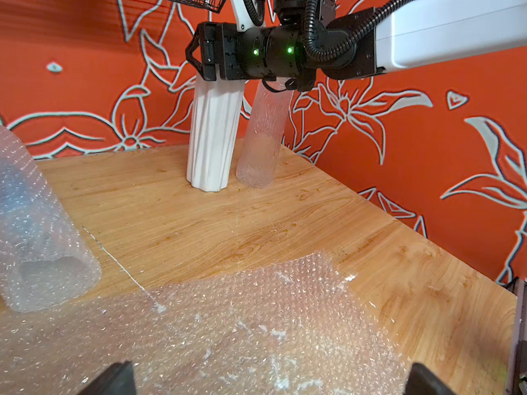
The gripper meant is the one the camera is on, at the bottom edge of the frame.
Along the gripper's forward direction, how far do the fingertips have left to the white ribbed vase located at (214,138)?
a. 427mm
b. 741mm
a
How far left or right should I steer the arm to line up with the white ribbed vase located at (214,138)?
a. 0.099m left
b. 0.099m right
a
